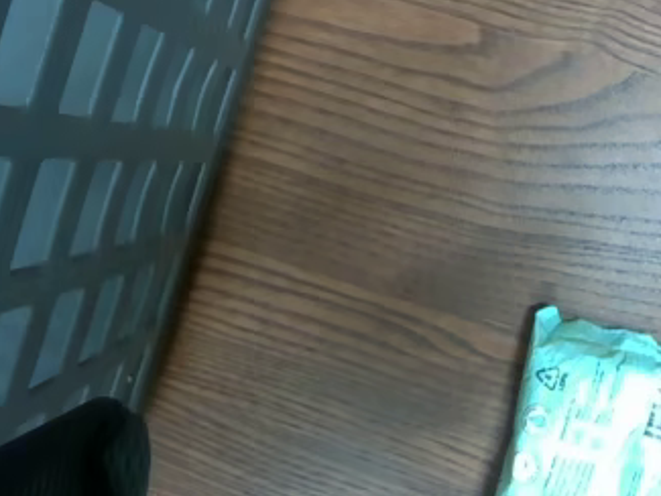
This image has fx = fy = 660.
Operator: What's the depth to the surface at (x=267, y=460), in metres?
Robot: 0.309 metres
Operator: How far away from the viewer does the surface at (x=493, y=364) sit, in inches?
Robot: 11.0 inches
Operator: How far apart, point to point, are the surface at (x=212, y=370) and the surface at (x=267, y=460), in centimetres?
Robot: 4.7 centimetres
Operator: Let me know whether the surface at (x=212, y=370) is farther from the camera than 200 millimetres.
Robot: yes
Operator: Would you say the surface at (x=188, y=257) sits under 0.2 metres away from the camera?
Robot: no
